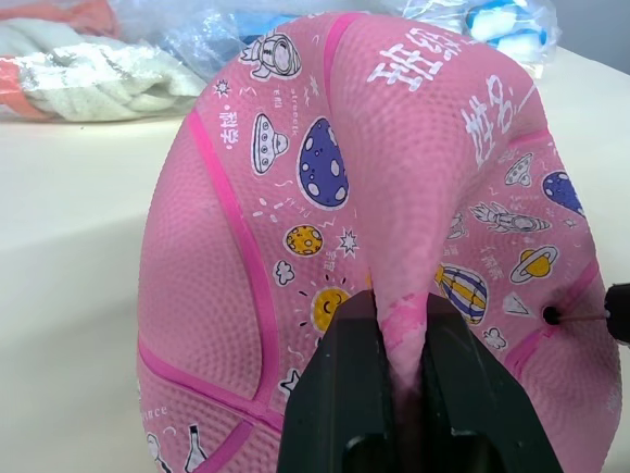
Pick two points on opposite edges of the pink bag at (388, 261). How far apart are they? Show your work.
Physical size ≈ 14.4 cm
Edges: (141, 276), (594, 250)
Size in the image = √((594 − 141)² + (276 − 250)²) = 454 px
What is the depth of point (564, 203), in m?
0.147
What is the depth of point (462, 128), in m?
0.085
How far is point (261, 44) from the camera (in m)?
0.127
